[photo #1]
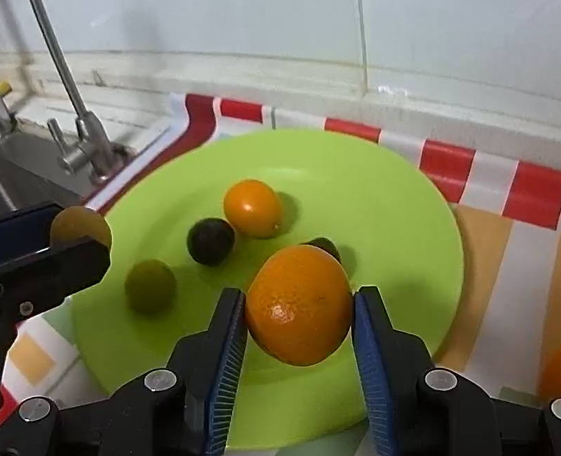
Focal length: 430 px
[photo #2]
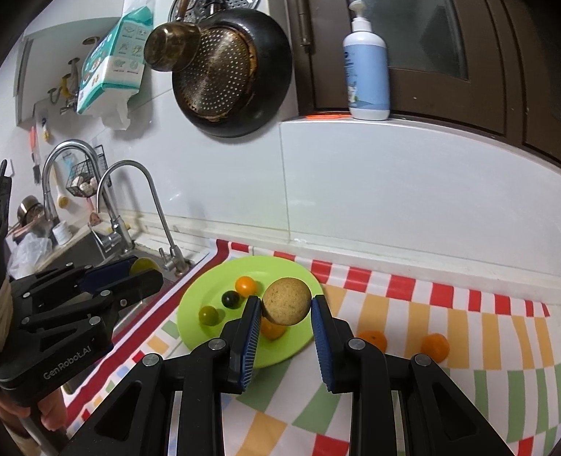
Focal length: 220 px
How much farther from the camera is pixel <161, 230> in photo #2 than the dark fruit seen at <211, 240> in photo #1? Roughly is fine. 32 cm
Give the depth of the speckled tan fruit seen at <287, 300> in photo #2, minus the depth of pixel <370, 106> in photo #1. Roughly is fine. -17 cm
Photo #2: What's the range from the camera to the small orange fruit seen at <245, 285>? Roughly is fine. 33 cm
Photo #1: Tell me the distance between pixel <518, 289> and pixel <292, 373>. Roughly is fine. 13 cm
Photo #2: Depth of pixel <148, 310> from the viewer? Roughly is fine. 33 cm
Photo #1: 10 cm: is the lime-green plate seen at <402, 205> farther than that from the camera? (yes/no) yes
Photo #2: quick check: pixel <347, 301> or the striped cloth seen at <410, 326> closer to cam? the striped cloth seen at <410, 326>
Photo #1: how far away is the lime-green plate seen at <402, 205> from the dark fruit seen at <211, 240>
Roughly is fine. 11 cm
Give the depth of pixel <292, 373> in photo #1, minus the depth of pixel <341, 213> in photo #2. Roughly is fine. -15 cm
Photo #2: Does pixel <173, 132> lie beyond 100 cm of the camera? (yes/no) no
